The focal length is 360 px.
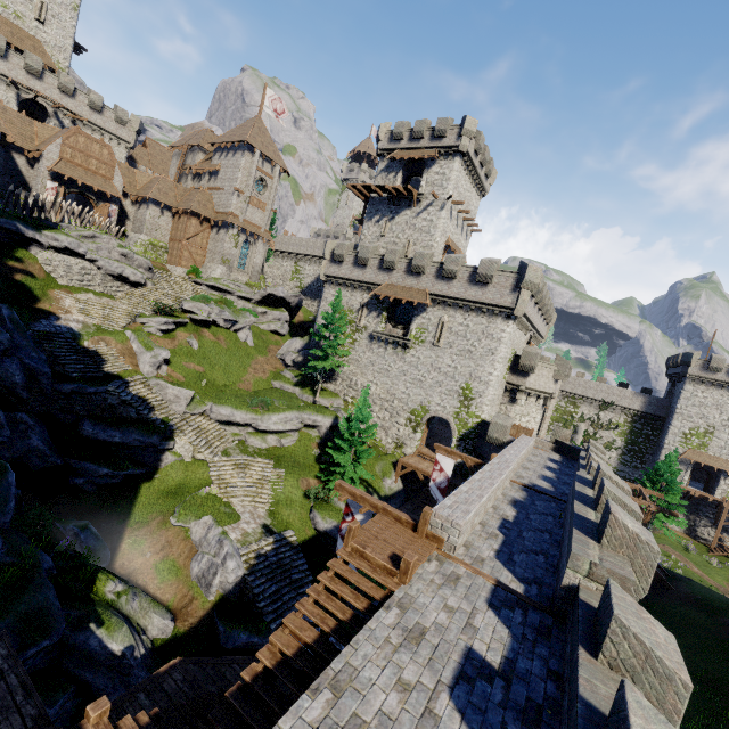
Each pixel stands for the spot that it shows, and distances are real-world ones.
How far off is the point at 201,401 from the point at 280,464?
25.5 feet

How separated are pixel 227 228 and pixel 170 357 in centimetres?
2025

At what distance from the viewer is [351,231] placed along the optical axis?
77.0 meters

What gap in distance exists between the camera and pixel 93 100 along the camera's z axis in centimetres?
4497

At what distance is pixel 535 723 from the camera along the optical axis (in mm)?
6172

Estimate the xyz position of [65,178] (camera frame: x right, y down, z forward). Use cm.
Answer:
(-2720, -1694, 3316)

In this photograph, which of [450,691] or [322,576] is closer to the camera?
[450,691]

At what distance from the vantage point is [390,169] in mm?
41875

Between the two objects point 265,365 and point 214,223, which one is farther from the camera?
point 214,223

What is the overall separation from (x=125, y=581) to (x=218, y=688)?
8.42 metres

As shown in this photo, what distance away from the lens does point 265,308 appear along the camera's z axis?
43938mm

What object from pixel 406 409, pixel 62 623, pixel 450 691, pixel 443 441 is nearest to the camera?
pixel 450 691

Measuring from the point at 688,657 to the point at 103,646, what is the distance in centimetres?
3188

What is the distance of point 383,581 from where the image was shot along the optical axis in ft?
28.6

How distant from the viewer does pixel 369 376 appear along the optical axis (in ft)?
117

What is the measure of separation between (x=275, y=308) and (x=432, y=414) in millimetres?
25417

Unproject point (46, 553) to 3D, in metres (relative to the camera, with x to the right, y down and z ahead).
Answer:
(-12.94, 7.66, 14.82)

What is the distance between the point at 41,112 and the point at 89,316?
3511 cm

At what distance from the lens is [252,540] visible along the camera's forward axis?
20641 millimetres

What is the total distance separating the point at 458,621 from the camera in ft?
26.3

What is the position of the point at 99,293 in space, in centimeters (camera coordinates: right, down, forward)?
(-2258, -607, 3108)

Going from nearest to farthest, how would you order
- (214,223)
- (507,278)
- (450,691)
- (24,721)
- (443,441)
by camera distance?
1. (450,691)
2. (24,721)
3. (507,278)
4. (443,441)
5. (214,223)
